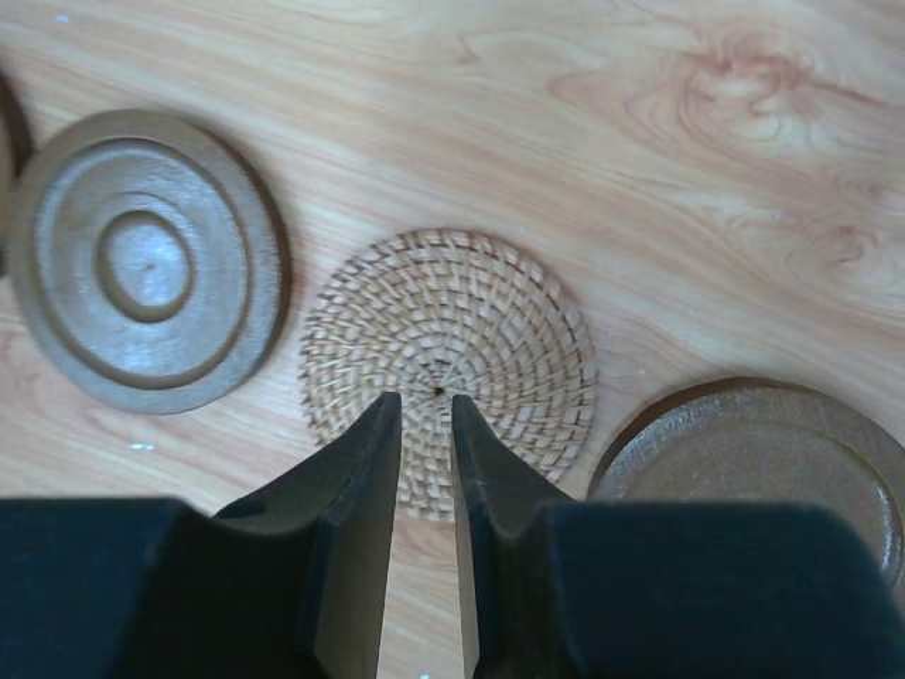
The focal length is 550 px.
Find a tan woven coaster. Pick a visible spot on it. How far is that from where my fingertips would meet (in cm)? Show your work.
Where the fingertips would meet: at (424, 408), depth ≈ 14.9 cm
Tan woven coaster: at (431, 317), depth ≈ 19.0 cm
Forward = object depth − fingertip depth = 19.0 − 14.9 = 4.1 cm
Right of the fingertips ≈ 0.1 cm
Down from the fingertips ≈ -2.6 cm
Distance = √(forward² + right² + down²) = √(4.1² + 0.1² + (-2.6)²) = 4.9 cm
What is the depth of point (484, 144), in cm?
18.1
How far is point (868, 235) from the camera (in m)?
0.168
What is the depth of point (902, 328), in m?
0.171
